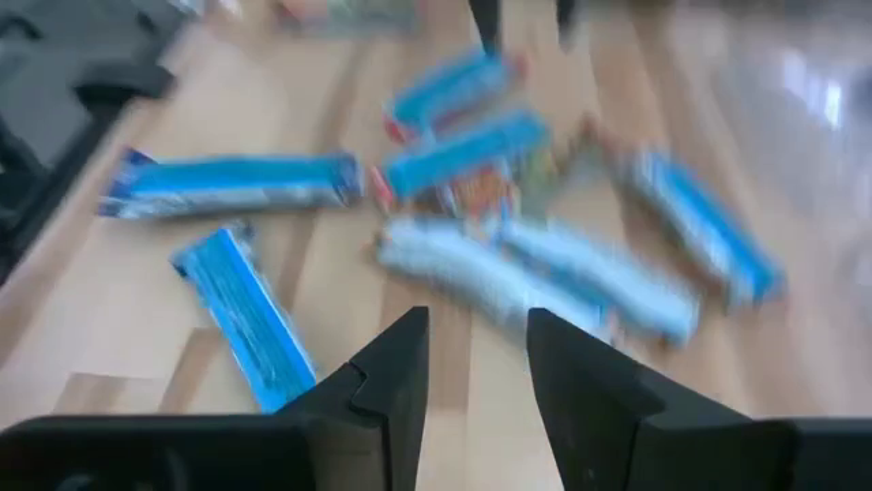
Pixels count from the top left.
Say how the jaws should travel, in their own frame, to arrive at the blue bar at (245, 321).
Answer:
0.095 metres left / 0.042 metres down / 0.074 metres forward
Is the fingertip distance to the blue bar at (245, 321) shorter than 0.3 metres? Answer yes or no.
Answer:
yes
